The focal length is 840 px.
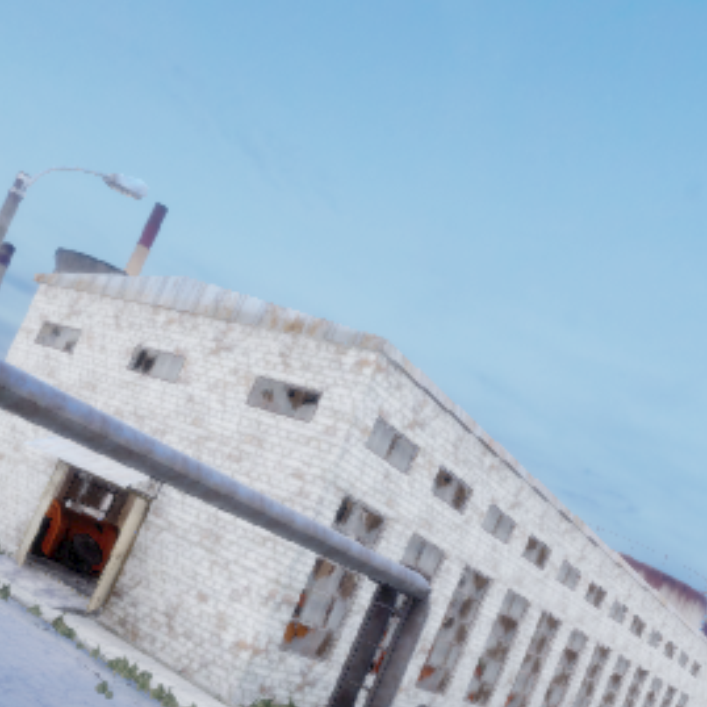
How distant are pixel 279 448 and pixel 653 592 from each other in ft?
110

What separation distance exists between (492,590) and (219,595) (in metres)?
14.0

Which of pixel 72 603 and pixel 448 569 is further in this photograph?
pixel 448 569

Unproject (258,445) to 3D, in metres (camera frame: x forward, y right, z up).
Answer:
(26.05, -3.02, -3.09)

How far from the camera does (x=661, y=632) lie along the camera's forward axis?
54.2m

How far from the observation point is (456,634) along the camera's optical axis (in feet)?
112

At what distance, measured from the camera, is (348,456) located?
81.3 feet

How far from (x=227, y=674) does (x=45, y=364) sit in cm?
1669

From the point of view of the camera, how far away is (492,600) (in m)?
34.1

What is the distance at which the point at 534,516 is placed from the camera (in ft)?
117

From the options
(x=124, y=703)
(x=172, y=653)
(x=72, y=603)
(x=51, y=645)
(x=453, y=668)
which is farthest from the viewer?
(x=453, y=668)

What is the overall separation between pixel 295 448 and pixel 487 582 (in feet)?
42.7

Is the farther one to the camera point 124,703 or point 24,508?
point 24,508

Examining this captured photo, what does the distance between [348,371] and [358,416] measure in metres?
1.48

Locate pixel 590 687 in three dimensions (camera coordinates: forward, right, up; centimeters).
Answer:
(4746, 1368, -1971)

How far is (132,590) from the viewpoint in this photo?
85.7ft

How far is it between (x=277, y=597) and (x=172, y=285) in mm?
13106

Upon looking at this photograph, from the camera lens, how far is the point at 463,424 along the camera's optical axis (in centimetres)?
2924

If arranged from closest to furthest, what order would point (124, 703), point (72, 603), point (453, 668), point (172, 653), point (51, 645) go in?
point (124, 703), point (51, 645), point (172, 653), point (72, 603), point (453, 668)

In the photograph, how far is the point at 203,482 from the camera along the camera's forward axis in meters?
14.2

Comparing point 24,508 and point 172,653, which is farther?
point 24,508

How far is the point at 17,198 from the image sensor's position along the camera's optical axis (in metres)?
15.7

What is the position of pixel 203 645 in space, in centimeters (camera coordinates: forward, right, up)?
(2372, -448, -882)
